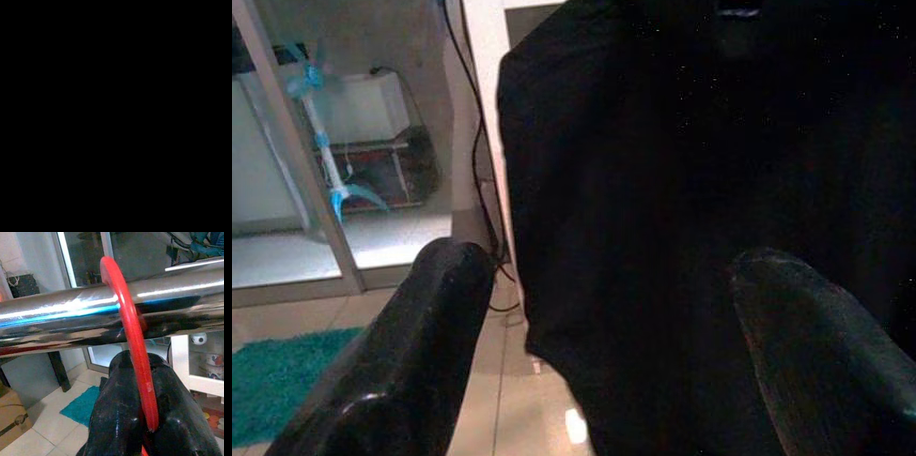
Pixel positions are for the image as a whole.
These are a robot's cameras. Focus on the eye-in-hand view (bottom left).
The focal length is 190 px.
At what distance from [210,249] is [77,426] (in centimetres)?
106.4

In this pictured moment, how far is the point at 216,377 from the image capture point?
747 millimetres

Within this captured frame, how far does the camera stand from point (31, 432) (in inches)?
45.63

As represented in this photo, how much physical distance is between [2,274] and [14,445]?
0.931m

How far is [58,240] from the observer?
1.282 meters

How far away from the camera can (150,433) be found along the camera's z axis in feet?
0.192

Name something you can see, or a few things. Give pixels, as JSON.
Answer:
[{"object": "red hanger", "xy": [137, 349]}]

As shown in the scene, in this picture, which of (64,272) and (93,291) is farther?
(64,272)

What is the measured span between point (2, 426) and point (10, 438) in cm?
8.9

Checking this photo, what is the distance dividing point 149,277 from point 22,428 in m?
1.315

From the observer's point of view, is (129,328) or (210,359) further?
(210,359)

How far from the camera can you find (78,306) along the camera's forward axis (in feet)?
0.298

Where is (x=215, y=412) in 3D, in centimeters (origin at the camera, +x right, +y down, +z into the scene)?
(48.0, 32.0, 84.5)

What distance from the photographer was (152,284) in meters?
0.084

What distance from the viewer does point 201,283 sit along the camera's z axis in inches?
3.22

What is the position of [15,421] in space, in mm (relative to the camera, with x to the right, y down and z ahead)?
(-559, 449, 1130)

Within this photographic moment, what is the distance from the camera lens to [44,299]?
3.94 inches

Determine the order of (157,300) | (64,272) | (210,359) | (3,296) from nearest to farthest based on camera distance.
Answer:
(157,300), (210,359), (3,296), (64,272)
